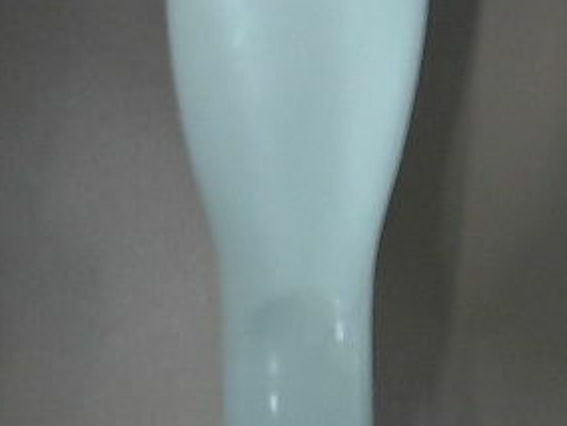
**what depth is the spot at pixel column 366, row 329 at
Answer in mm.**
I'd say 145 mm.

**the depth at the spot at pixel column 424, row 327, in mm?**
Around 207 mm.

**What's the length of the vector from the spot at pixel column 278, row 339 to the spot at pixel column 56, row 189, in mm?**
Looks like 76 mm.

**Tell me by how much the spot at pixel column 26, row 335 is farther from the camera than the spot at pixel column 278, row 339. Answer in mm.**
64 mm.

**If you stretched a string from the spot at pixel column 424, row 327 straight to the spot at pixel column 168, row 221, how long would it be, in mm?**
Close to 61 mm.

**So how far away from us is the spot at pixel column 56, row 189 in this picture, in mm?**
194 mm.

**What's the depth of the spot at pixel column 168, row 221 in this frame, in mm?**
Approximately 197 mm.

